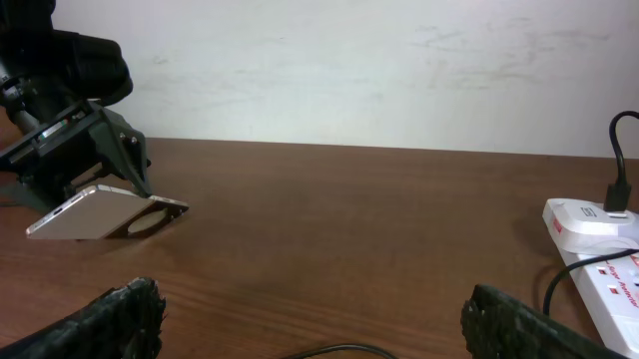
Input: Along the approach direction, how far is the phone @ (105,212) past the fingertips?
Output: 17.4 centimeters
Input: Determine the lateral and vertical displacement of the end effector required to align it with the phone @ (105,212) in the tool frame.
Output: Left: 18.8 centimeters, then down: 7.5 centimeters
